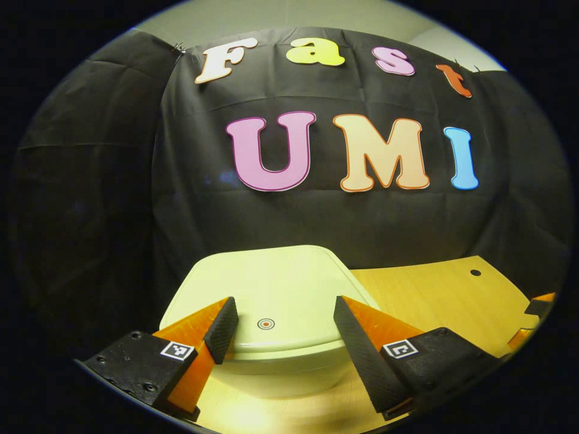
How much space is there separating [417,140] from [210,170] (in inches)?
30.11

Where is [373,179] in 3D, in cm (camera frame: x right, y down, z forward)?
(28.3, -14.5, 59.3)

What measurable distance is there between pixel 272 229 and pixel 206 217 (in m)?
0.268

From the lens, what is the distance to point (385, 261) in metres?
0.688

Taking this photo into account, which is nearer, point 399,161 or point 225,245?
point 399,161

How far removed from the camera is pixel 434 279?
55.2cm

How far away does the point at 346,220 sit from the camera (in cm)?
64.7

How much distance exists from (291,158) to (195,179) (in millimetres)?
373

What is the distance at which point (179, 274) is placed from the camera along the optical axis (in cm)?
79.7

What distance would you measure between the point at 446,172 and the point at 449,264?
46.0cm

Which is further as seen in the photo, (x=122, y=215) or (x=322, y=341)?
(x=122, y=215)

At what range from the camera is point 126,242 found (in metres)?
0.482

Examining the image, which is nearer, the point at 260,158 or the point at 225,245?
the point at 260,158

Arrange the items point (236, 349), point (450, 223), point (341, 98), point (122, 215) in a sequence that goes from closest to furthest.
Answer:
point (236, 349) < point (122, 215) < point (341, 98) < point (450, 223)

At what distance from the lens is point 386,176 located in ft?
1.920

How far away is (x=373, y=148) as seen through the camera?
1.845 feet

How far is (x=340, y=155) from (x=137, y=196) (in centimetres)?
73.3

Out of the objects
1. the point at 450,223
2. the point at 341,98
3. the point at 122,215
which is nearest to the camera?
the point at 122,215

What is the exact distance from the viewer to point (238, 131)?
0.589m

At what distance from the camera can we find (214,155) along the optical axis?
2.045 feet

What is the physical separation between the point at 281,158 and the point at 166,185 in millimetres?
483

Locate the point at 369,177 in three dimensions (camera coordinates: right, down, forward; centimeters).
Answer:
(26.7, -15.1, 59.4)

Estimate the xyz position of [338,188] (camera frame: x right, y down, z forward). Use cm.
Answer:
(16.1, -10.6, 61.7)
